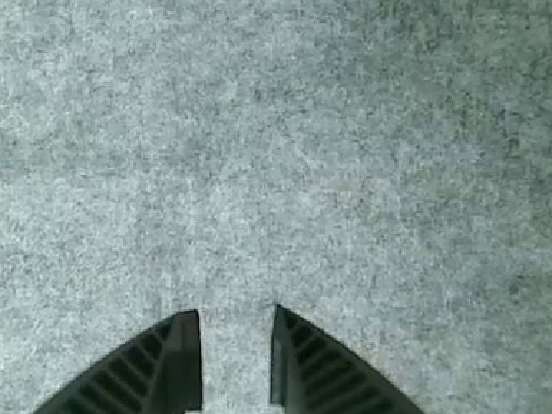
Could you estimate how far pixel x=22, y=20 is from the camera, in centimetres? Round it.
Close to 24 cm.
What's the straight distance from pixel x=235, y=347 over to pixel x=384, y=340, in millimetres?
Just about 57 mm.
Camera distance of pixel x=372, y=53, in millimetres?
235 mm or so.
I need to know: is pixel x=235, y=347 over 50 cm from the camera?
no
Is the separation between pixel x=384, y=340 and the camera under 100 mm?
no
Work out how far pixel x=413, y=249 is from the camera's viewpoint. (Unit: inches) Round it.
10 in from the camera.
